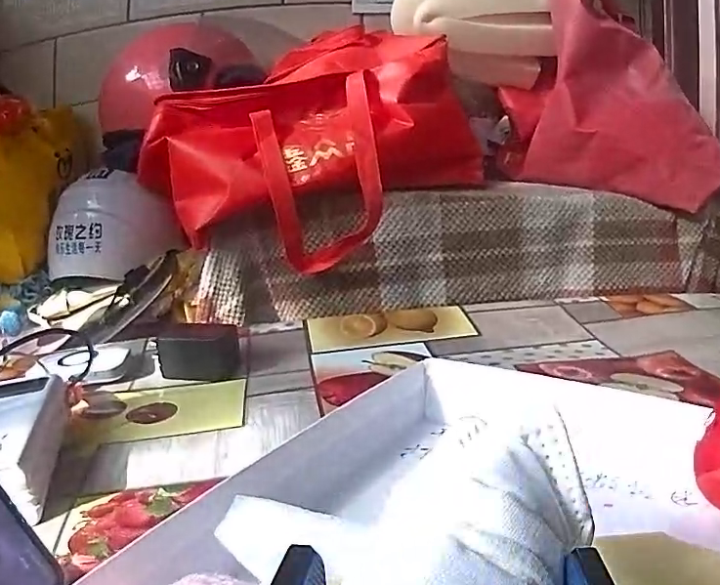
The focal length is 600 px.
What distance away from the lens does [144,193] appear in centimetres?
78.9

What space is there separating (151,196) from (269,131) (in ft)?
0.698

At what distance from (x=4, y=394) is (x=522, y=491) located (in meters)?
0.393

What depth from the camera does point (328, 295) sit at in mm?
735

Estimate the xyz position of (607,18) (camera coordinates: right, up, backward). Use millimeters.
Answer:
(309, 385, -703)

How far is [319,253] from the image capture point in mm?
707

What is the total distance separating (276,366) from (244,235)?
0.256 metres

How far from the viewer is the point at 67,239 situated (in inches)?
30.46

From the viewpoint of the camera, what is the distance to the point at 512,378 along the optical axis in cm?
35.4

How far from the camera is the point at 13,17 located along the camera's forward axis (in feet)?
2.961

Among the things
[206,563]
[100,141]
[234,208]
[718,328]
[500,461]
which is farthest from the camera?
[100,141]

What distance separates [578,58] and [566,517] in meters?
0.725

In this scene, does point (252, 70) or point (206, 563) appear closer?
point (206, 563)

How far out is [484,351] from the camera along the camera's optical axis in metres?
0.518

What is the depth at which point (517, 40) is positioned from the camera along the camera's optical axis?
30.62 inches

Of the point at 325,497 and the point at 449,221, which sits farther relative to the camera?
the point at 449,221

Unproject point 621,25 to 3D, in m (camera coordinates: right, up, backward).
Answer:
(0.334, 0.382, -0.713)

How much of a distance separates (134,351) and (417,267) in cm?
36.0

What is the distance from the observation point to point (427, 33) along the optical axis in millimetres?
776

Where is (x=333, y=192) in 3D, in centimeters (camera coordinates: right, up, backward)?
(-3.2, 11.6, -69.5)

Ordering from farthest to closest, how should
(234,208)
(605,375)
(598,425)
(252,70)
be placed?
(252,70) > (234,208) > (605,375) > (598,425)

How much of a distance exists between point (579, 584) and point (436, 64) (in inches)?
27.95
